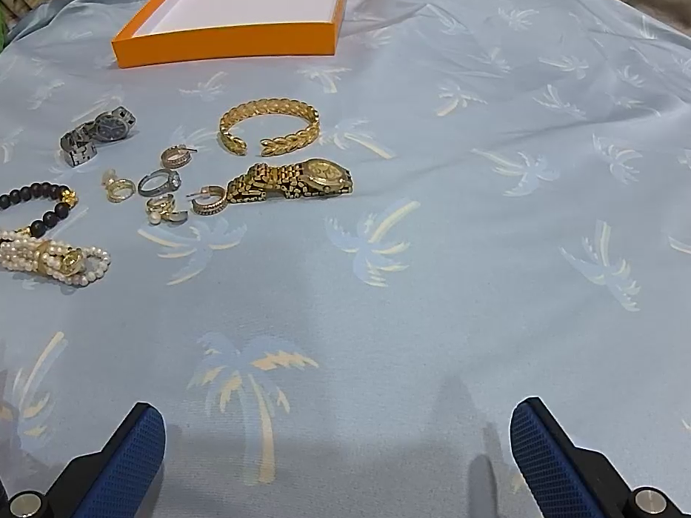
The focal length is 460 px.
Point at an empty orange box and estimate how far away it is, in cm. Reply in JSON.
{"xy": [226, 45], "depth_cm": 34.5}
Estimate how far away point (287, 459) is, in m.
0.129
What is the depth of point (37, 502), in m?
0.064
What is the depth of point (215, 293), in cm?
17.3
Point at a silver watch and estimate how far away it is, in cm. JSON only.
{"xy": [97, 133], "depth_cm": 25.1}
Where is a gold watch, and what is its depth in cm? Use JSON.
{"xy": [292, 180], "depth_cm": 20.8}
